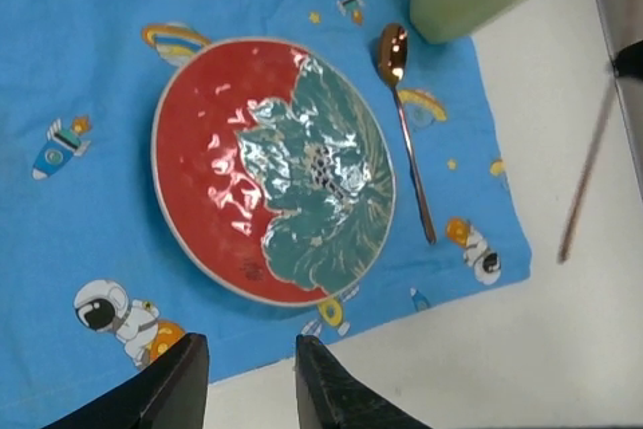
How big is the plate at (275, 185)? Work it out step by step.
Real span ≈ 21.2 cm
Edges: (209, 45), (333, 294)
Span in the image = √((333 - 209)² + (294 - 45)²) = 278 px
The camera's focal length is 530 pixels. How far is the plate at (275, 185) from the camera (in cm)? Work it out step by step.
Depth = focal length × real span / span in the image = 530 × 21.2 / 278 = 40.4 cm
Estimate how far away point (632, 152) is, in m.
0.70
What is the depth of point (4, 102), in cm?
34.4
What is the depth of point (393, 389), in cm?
46.5
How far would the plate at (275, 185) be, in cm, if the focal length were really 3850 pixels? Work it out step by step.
Depth = focal length × real span / span in the image = 3850 × 21.2 / 278 = 293.6 cm
